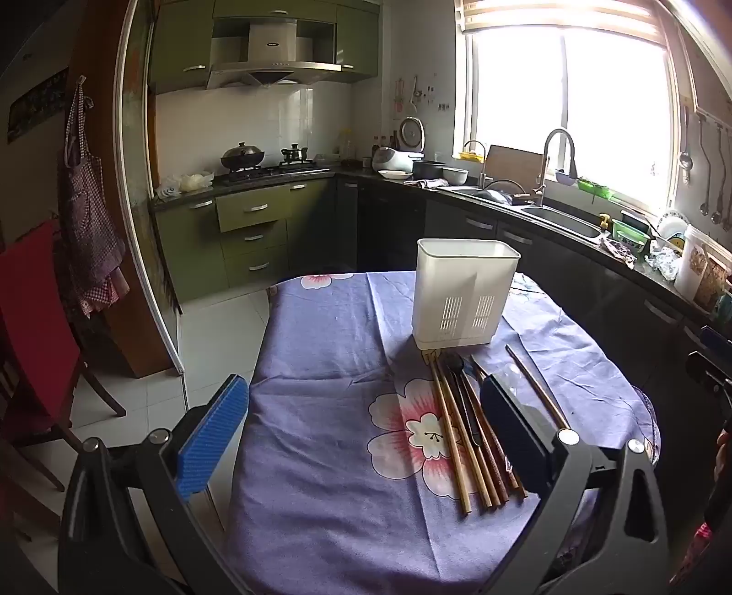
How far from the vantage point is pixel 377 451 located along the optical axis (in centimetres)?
27.9

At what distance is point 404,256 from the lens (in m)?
1.567

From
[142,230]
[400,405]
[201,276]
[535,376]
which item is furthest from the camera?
[201,276]

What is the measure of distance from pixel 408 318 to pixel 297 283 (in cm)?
25.9

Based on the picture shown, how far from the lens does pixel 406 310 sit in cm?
51.8

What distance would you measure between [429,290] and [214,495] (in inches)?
39.11

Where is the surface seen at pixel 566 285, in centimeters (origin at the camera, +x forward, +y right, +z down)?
(80.1, 71.1, -5.0)

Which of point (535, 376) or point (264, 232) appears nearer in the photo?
point (535, 376)

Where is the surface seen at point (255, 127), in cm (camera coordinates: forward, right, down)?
(183.3, -86.8, -138.1)

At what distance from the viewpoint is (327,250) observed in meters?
2.149

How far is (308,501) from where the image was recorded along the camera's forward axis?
0.734 ft

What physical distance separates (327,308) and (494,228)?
814mm

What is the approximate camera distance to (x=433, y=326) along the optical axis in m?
0.398

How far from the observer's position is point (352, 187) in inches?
69.32

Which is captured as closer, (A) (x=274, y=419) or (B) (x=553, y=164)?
(A) (x=274, y=419)

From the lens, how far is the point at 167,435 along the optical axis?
6.4 cm

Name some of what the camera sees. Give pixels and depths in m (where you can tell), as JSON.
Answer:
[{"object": "dark spoon", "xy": [458, 366], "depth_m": 0.384}, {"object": "red chair", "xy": [37, 330]}, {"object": "purple flowered cloth", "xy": [320, 458], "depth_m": 0.270}, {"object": "white slotted utensil holder", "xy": [465, 293], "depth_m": 0.371}]

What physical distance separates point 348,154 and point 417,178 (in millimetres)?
1104
